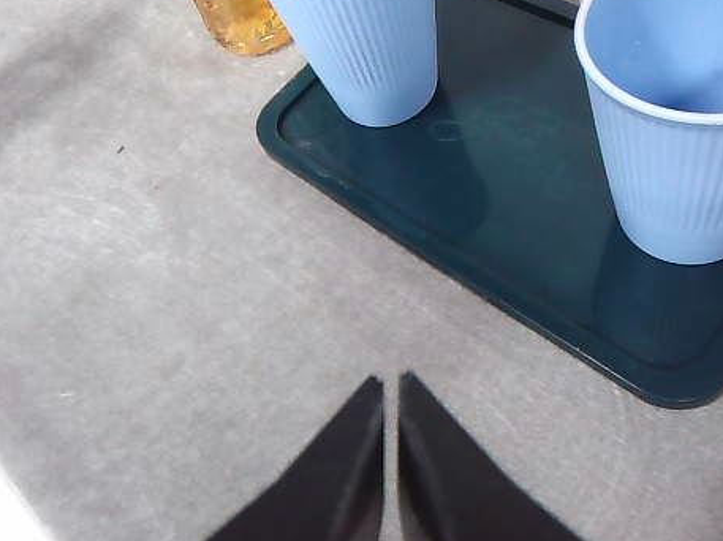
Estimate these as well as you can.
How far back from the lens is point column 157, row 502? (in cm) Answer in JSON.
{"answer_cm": 31.1}
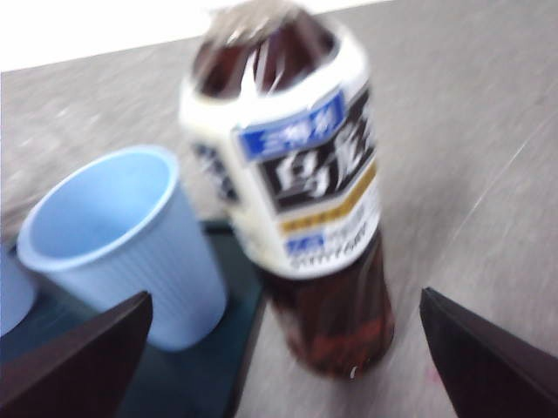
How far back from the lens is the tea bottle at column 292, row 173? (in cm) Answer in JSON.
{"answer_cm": 12.1}
